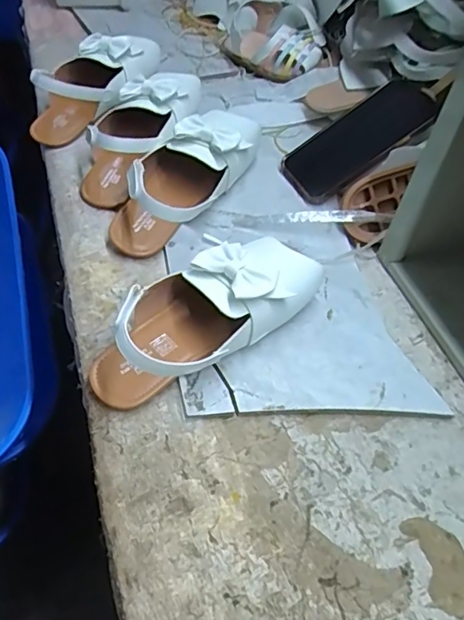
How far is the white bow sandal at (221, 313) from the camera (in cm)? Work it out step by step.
Edges: (95, 395), (313, 259)
True span ≈ 20.6 cm
Span in the image = √((313 - 95)² + (395 - 259)²) = 257 px
Focal length ≈ 530 px
Distance = focal length × true span / span in the image = 530 × 20.6 / 257 = 42.5 cm
